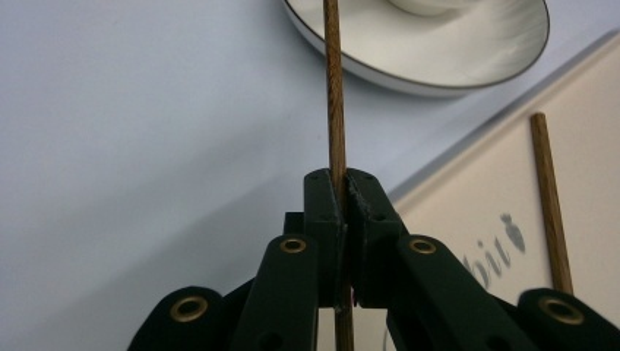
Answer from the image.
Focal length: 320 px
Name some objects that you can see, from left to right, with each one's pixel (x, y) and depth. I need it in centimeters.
1. white saucer: [452, 53]; 21.1 cm
2. beige placemat: [483, 204]; 16.9 cm

